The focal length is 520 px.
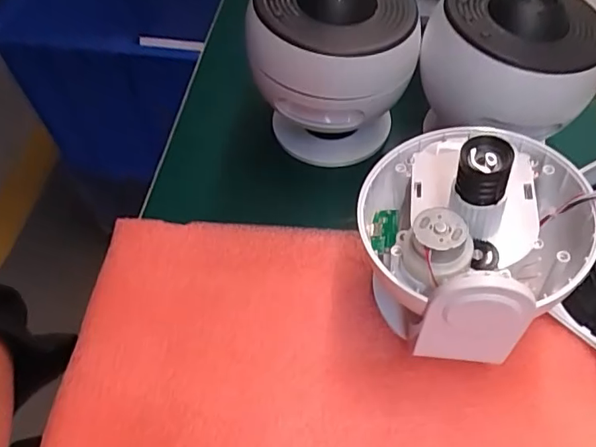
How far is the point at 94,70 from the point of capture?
823 mm

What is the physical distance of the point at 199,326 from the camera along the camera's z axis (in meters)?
0.32

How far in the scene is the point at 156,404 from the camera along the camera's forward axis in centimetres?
28.9

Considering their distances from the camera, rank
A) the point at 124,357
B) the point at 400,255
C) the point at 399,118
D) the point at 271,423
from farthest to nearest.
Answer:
the point at 399,118 > the point at 124,357 > the point at 271,423 > the point at 400,255

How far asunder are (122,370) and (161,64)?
1.853 feet

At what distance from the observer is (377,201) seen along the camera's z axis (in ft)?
0.96

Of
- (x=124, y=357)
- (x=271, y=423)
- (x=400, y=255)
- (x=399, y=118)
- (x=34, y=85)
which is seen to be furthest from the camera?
(x=34, y=85)

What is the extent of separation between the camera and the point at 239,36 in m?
0.47

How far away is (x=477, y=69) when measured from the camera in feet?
0.98

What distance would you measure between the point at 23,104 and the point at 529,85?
144.6 cm

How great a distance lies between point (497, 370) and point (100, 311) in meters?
0.24

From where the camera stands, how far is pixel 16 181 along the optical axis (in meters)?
1.56

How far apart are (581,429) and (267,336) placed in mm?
183

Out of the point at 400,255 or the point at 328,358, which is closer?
the point at 400,255

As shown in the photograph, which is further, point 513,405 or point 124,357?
point 124,357

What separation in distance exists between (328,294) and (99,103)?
2.135 ft

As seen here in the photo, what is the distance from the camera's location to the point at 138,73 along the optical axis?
79.4cm

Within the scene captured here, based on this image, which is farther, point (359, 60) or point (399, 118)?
point (399, 118)

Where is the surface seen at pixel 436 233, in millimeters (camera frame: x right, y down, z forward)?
(62, 5, 227)

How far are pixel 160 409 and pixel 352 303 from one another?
0.413ft

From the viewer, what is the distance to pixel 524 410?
0.27 meters

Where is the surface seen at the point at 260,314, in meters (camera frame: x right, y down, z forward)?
(-0.023, 0.056, 0.320)

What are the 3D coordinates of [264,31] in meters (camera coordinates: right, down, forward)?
(-0.020, -0.115, 0.325)
